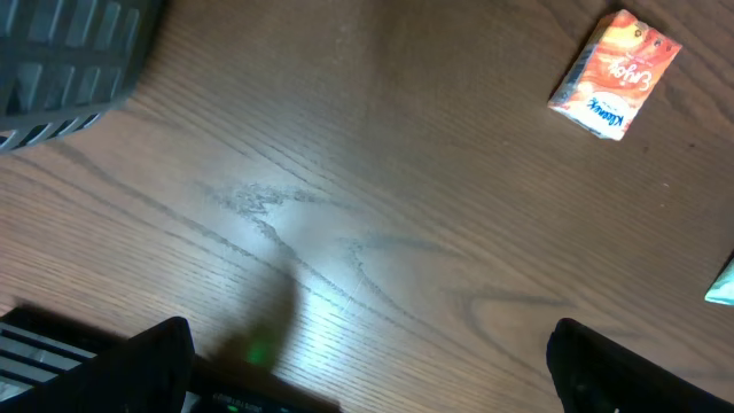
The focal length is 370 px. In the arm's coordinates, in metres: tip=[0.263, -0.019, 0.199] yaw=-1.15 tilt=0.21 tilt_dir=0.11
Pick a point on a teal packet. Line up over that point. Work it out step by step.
Teal packet: pixel (715, 294)
Spot straight below the gripper: (351, 180)
Error right in the image ~ 0.333 m
Error up in the image ~ -0.106 m
Image right, in the arm's axes = (cos(yaw), sin(yaw)) = (cos(-1.15), sin(-1.15)) = (0.408, -0.913)
Image up, in the arm's axes = (-sin(yaw), cos(yaw)) = (0.913, 0.408)
Move = error right * image right + error up * image up = 0.333 * (0.408, -0.913) + (-0.106) * (0.913, 0.408) = (0.039, -0.347) m
Goal = tip + move = (0.263, -0.019) + (0.039, -0.347) = (0.302, -0.366) m
Distance to move = sqrt(0.039**2 + (-0.347)**2) = 0.349 m
Lined up before the move (within 0.02 m)? 0.349 >= 0.02, so no
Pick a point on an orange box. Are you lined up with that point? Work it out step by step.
Orange box: pixel (625, 57)
Spot straight below the gripper: (351, 180)
Error right in the image ~ 0.187 m
Error up in the image ~ 0.092 m
Image right, in the arm's axes = (cos(yaw), sin(yaw)) = (cos(-1.15), sin(-1.15)) = (0.408, -0.913)
Image up, in the arm's axes = (-sin(yaw), cos(yaw)) = (0.913, 0.408)
Move = error right * image right + error up * image up = 0.187 * (0.408, -0.913) + 0.092 * (0.913, 0.408) = (0.160, -0.133) m
Goal = tip + move = (0.263, -0.019) + (0.160, -0.133) = (0.423, -0.152) m
Distance to move = sqrt(0.160**2 + (-0.133)**2) = 0.208 m
Lined up (within 0.02 m)? 0.208 >= 0.02, so no
